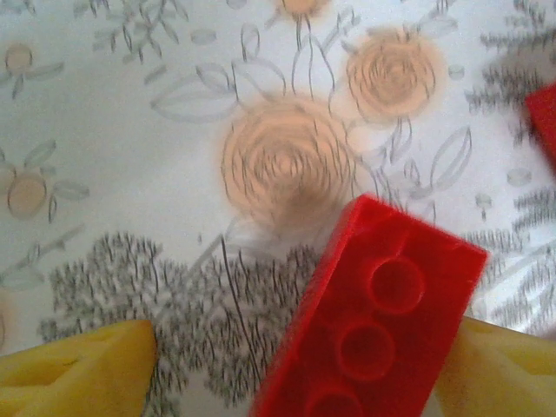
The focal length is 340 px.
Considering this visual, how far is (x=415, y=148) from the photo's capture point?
3.97 inches

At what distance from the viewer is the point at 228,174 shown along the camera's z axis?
100 millimetres

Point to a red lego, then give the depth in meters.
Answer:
(373, 313), 0.073 meters

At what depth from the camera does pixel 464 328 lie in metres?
0.08

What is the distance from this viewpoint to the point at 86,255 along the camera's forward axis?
98mm

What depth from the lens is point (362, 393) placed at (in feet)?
0.24

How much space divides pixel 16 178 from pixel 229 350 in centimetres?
8.1

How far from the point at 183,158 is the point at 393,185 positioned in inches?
2.46

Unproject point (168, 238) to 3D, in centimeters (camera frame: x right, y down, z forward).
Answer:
(-3.3, 0.9, 9.8)

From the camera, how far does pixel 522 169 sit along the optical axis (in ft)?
0.33

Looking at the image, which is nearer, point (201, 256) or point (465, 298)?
point (465, 298)

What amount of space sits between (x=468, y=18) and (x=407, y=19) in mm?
19

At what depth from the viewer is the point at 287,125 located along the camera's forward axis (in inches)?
4.00

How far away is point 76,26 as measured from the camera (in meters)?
0.10

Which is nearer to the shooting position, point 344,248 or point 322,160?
point 344,248

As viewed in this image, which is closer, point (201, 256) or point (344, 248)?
point (344, 248)

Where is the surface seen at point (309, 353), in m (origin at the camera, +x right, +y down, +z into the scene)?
(0.006, 0.031, 0.073)

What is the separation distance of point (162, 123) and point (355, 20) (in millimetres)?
68
